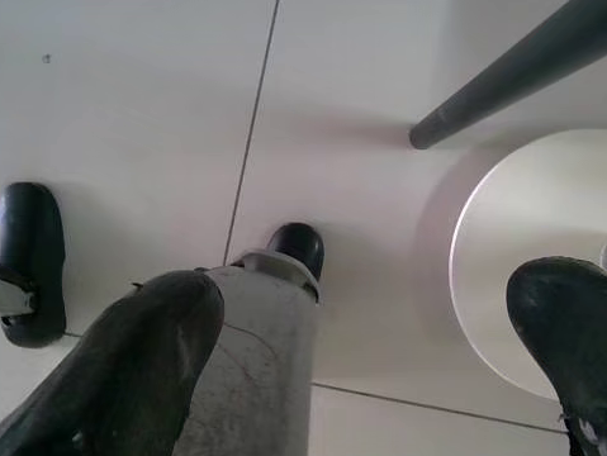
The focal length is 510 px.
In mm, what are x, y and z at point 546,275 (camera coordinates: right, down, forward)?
(43, 8, 89)

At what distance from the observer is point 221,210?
619 millimetres

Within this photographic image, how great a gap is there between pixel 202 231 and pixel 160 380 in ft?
1.826

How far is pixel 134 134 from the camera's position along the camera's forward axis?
61.7 centimetres

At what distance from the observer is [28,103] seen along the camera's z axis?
618 millimetres

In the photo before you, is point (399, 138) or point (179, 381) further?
point (399, 138)

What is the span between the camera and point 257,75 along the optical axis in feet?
2.003

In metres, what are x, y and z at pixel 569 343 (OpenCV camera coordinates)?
(0.043, 0.019, 0.081)

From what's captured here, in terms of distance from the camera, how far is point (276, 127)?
2.009ft

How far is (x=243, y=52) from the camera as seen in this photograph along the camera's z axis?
610 mm

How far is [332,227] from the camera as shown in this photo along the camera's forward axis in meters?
0.618

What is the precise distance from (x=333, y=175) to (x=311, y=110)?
0.081 m

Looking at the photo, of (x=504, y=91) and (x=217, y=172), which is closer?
(x=504, y=91)

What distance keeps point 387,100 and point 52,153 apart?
15.81 inches

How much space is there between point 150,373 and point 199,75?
586 mm

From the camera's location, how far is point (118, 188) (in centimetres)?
62.0

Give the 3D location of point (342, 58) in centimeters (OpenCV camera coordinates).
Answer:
(4.7, -20.1, 60.7)

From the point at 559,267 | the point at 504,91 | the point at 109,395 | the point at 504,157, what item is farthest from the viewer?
the point at 504,157

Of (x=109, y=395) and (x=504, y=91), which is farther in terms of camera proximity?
(x=504, y=91)

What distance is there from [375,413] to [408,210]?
262 mm

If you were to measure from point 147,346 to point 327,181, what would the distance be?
0.548 meters

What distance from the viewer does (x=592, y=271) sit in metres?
0.083

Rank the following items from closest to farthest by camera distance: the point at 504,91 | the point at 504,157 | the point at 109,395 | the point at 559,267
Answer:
the point at 109,395, the point at 559,267, the point at 504,91, the point at 504,157
